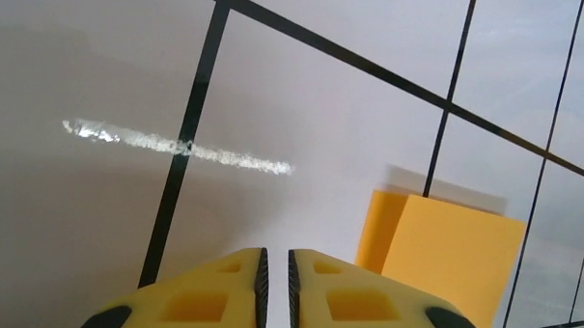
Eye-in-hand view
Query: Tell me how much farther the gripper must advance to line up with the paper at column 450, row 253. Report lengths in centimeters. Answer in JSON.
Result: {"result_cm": 4.7}
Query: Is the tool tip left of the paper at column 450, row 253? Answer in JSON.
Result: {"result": true}
